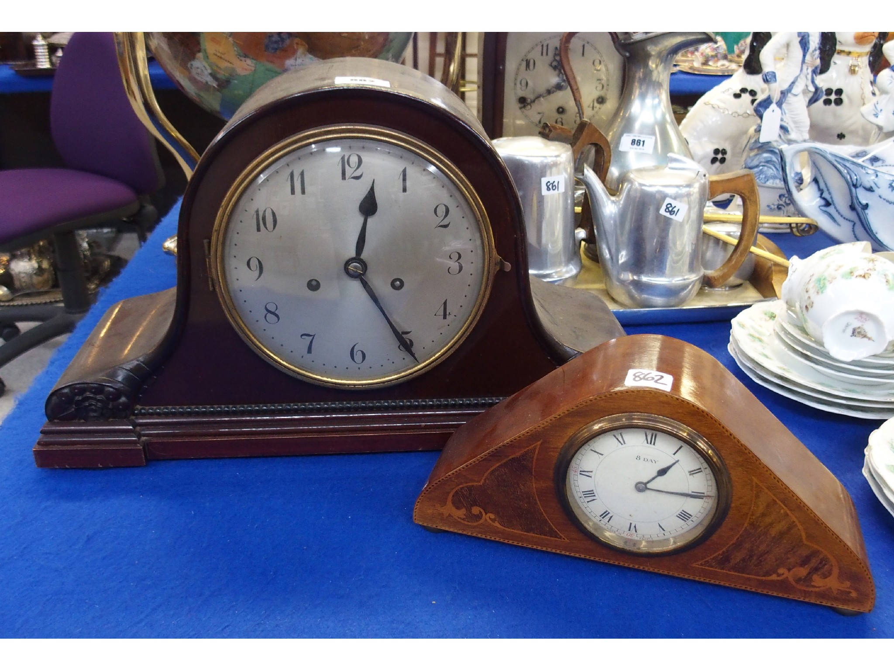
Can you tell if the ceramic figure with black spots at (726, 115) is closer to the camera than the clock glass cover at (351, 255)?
Nope.
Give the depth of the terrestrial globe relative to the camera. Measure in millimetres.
Approximately 784 mm.
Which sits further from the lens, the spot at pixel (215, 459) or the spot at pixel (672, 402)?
The spot at pixel (215, 459), by depth.
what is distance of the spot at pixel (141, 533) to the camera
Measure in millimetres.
Close to 639 mm.
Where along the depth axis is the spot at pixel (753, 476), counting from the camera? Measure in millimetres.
582 mm.
